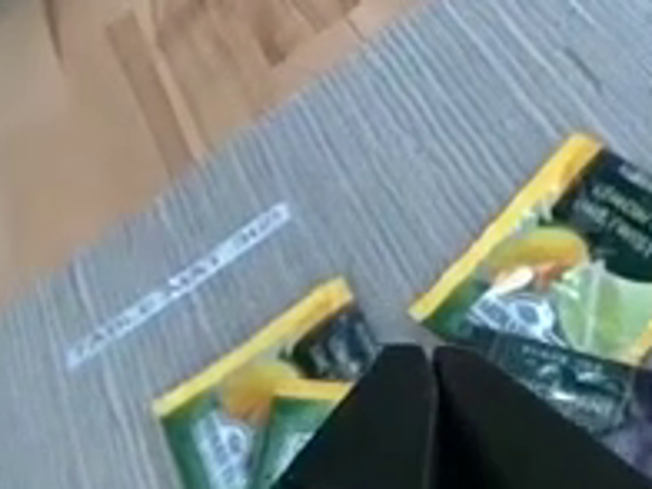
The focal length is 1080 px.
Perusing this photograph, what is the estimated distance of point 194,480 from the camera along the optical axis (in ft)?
1.094

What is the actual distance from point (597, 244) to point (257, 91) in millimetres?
163

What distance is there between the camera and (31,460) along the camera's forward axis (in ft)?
1.242

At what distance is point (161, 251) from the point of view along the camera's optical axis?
399 millimetres

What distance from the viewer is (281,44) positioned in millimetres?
423

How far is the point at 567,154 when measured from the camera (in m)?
0.327

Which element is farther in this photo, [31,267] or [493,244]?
[31,267]

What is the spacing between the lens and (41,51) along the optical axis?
51.1cm

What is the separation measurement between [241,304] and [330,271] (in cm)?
3.5

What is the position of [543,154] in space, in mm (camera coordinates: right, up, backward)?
(68, 28, -334)

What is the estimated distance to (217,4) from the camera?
0.459 metres

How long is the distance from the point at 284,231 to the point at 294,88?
0.211 feet

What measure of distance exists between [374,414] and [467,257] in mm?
243

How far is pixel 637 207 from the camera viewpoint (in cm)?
30.5

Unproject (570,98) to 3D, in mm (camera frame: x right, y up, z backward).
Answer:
(77, 47, -339)

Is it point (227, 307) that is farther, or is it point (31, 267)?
point (31, 267)

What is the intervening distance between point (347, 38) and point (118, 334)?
0.456ft

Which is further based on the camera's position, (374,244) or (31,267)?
(31,267)

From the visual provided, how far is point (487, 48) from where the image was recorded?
36.8 centimetres

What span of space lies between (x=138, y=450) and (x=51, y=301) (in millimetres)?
87

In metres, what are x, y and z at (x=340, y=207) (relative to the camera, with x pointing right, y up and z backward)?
(0.005, 0.013, -0.365)
